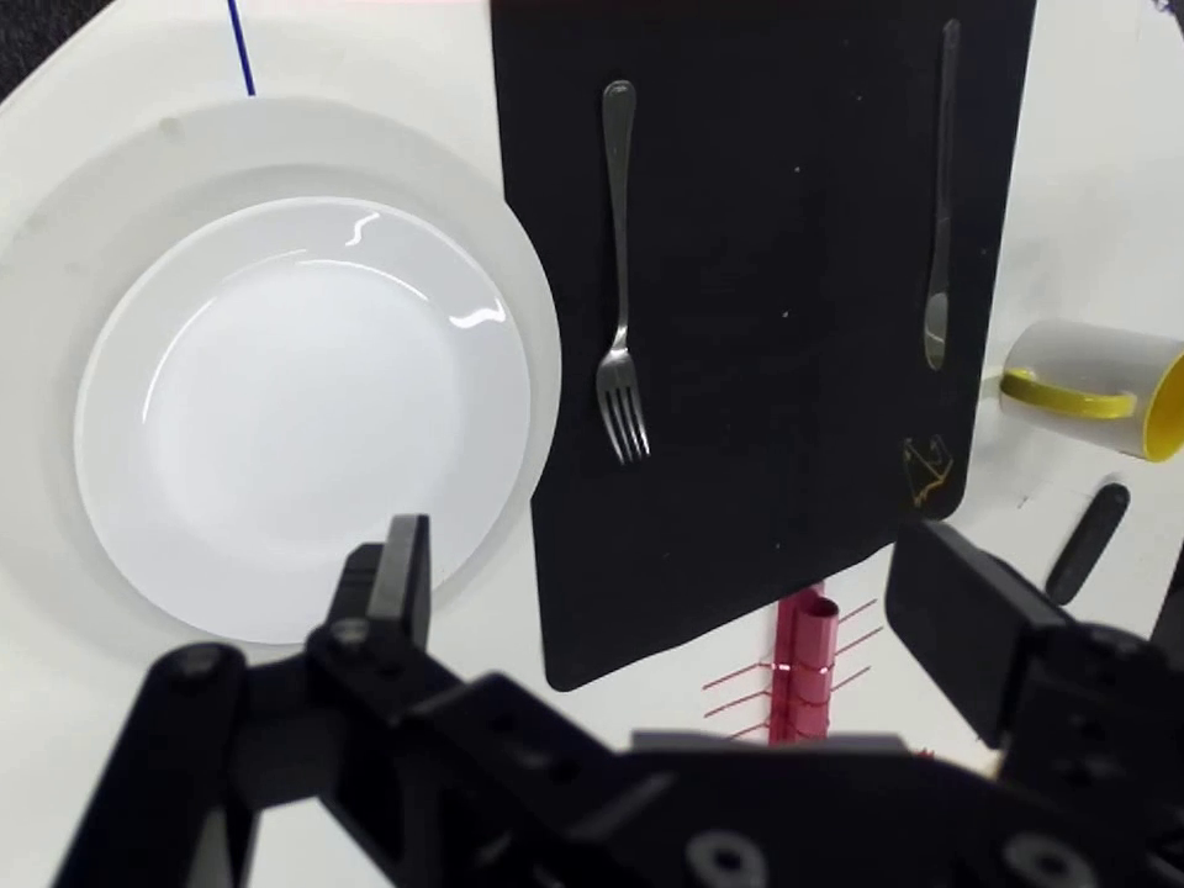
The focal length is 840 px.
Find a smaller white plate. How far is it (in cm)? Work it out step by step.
Position in the image: (302, 406)
Opposite edges: (84, 506), (513, 319)
Span in pixels = sqrt((513 - 84)^2 + (506 - 319)^2) = 468 px
Real span: about 19.0 cm
Distance = focal length * real span / span in pixels = 840 * 19.0 / 468 = 34.1 cm
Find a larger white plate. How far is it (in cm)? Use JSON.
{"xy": [16, 371], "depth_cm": 29.2}
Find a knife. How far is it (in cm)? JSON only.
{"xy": [941, 209], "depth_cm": 52.0}
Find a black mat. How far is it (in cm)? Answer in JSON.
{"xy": [776, 247], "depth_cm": 46.5}
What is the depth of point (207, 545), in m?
0.352
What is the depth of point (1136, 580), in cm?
84.3
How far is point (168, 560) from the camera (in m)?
0.342
